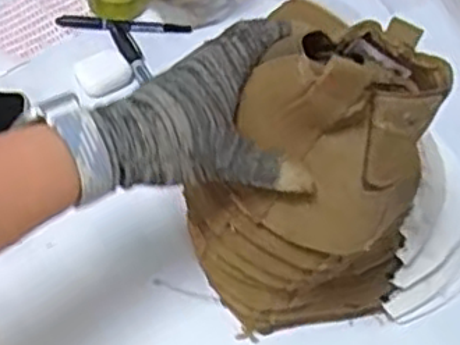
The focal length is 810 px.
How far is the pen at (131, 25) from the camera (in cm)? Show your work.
Edge pixels: (55, 21), (192, 28)
True span across the view ≈ 14.7 cm
Span in pixels = √((192 - 55)² + (28 - 21)²) = 137 px
Distance from the camera = focal length · true span / span in pixels = 810 · 14.7 / 137 = 86.9 cm
